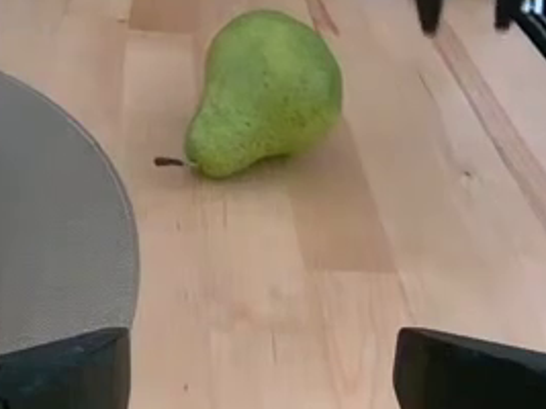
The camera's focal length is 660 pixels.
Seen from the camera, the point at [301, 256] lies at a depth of 335 mm.
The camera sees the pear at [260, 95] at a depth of 354 mm.
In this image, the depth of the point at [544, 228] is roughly 381 mm.
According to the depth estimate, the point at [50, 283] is 281 mm from the camera.
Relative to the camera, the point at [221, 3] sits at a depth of 540 mm.
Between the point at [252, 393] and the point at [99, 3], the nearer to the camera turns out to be the point at [252, 393].
